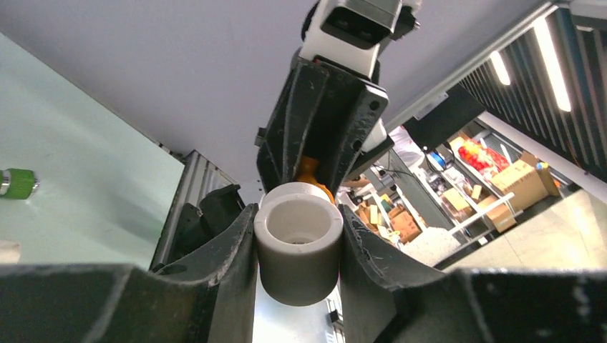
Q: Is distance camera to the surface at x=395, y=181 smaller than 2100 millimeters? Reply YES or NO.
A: YES.
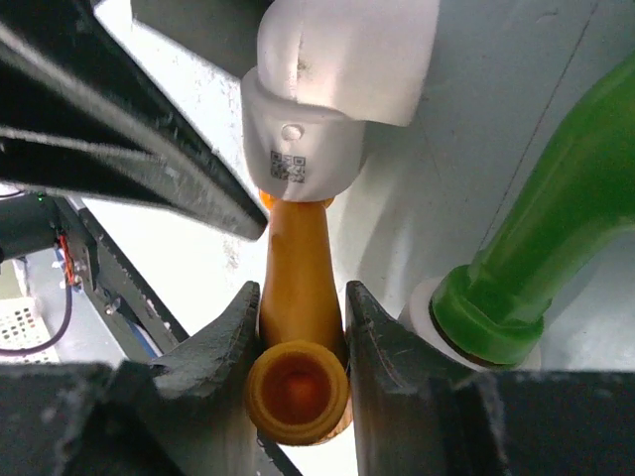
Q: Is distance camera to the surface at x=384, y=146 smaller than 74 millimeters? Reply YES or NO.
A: NO.
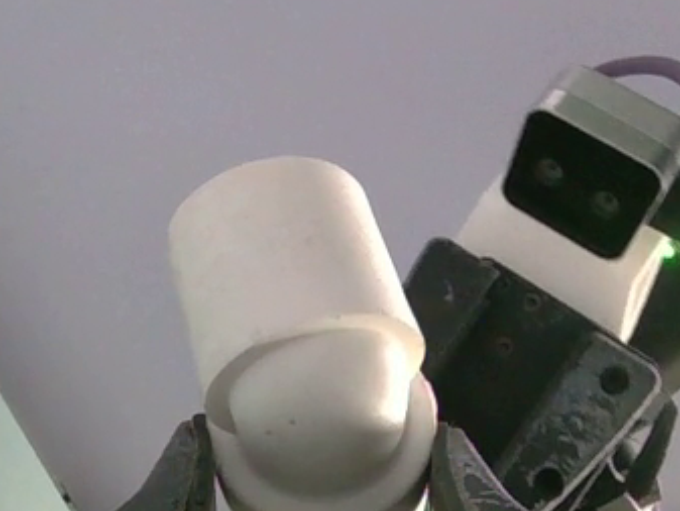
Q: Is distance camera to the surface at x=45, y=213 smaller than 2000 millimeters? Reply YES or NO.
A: YES.
